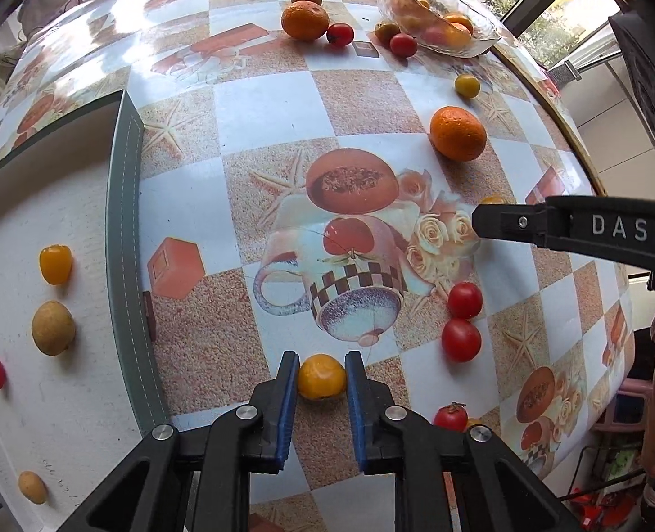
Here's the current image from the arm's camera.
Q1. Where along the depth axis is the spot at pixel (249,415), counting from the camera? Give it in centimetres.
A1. roughly 7.3 centimetres

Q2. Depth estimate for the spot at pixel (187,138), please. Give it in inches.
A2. roughly 5.3 inches

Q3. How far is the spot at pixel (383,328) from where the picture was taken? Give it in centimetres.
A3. roughly 13.7 centimetres

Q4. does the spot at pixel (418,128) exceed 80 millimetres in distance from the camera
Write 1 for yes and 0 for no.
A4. 1

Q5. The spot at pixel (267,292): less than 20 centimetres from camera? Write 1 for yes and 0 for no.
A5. 1

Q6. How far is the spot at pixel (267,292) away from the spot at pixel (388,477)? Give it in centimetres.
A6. roughly 12.5 centimetres

